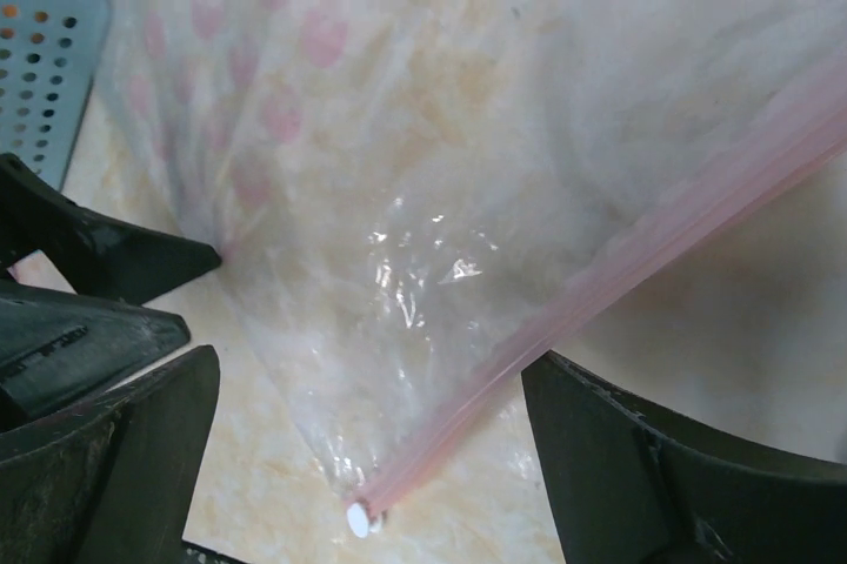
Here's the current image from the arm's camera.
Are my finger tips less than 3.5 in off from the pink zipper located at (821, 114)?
No

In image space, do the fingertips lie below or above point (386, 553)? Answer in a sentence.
The fingertips appear above point (386, 553) in the picture.

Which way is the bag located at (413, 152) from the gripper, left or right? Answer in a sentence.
Relative to the end effector, the bag located at (413, 152) falls on the right.

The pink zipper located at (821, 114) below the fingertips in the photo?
No.

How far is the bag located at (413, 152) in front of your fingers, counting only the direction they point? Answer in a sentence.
Measured along the approach axis, the fingertips are short of the bag located at (413, 152) by 3 in.

